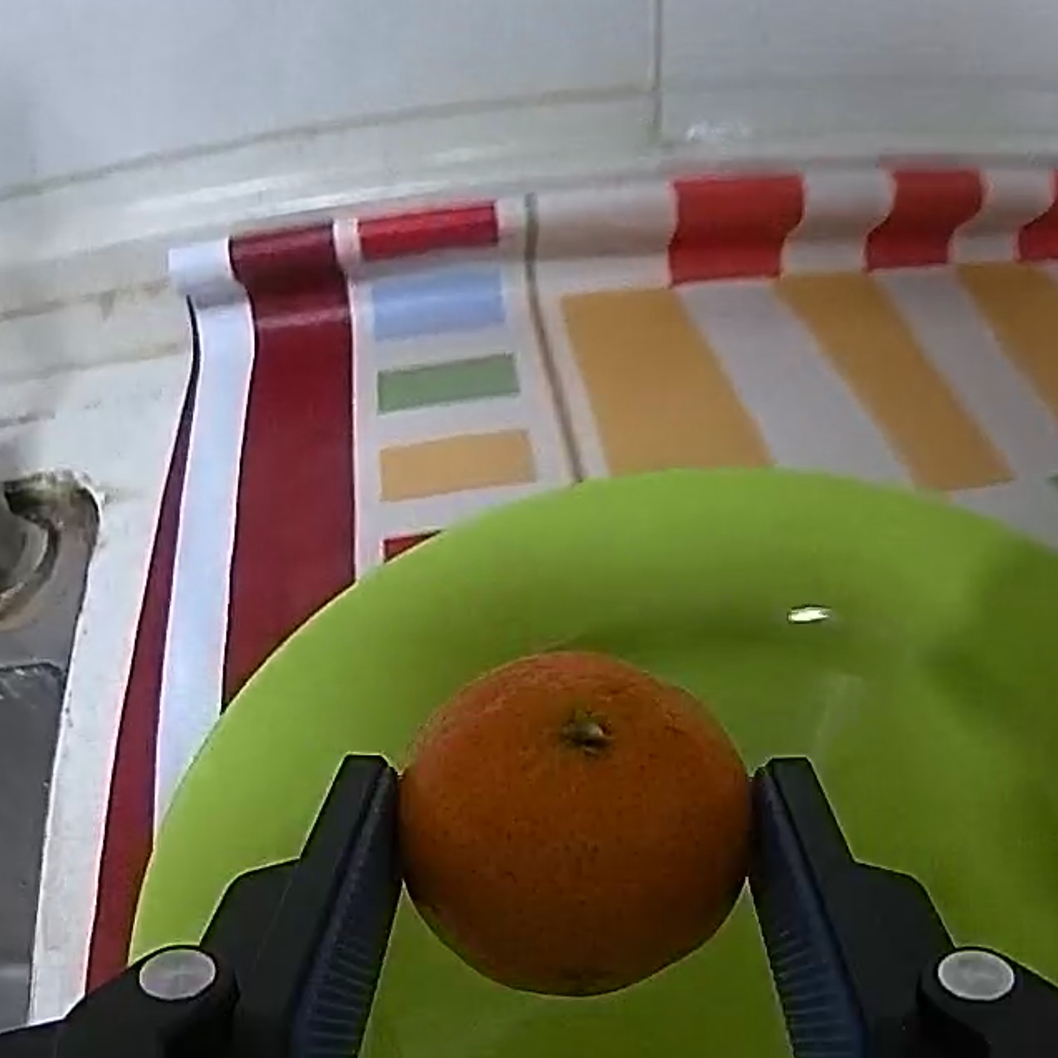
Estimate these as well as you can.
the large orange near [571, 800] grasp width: 3.8 cm
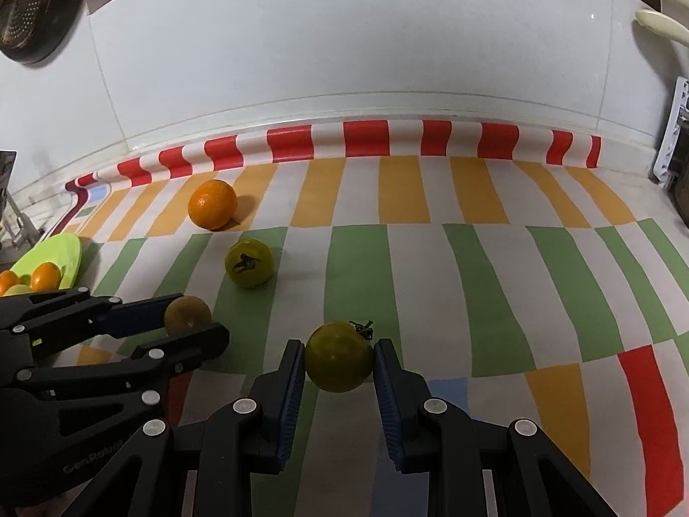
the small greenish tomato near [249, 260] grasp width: 2.8 cm
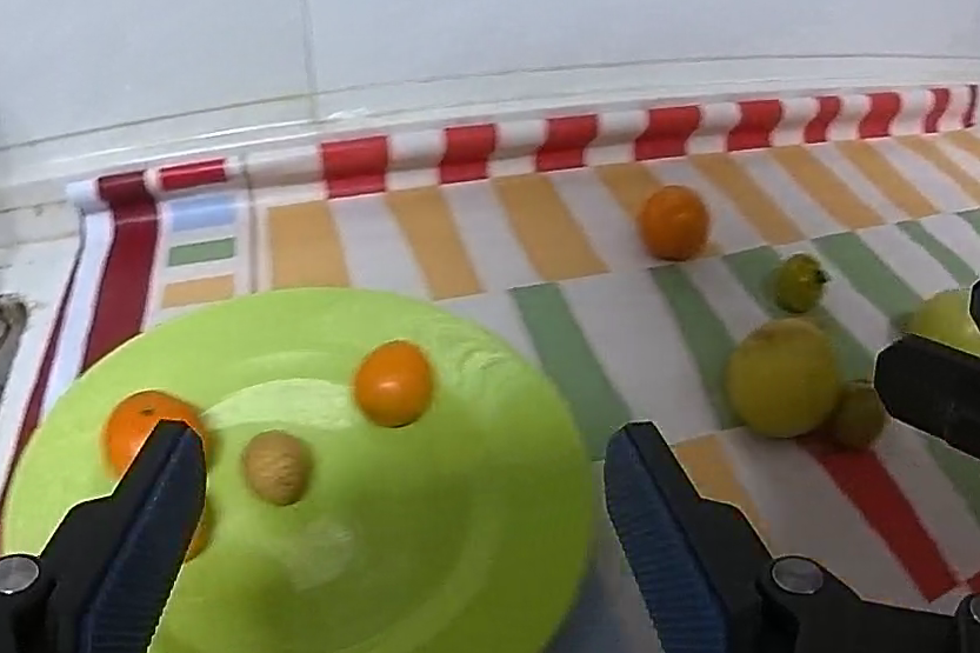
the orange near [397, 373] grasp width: 3.2 cm
